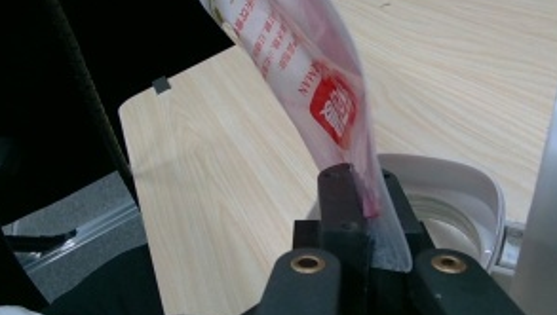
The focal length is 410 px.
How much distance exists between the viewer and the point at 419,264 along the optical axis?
2.74 inches

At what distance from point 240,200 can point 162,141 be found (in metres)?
0.164

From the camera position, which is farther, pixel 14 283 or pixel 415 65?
pixel 14 283

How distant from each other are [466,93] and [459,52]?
0.075 meters

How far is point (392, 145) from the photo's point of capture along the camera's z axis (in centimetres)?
34.1

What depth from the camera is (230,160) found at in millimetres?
404

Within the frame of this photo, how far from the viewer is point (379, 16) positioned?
0.531 metres

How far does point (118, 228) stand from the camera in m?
1.352

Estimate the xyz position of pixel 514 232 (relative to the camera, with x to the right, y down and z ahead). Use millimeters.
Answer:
(82, 26, 135)

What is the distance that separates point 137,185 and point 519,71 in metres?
0.379

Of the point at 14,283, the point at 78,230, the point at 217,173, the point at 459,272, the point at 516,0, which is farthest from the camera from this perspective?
the point at 78,230

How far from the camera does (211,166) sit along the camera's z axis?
407 millimetres

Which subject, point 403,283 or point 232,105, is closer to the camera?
point 403,283

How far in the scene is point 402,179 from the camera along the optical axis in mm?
181

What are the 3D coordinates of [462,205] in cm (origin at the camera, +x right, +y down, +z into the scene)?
(7.8, 2.0, 16.7)

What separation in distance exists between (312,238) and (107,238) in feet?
4.537

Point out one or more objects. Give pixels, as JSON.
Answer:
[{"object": "clear plastic bag", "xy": [295, 31]}]

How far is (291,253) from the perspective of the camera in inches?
2.92
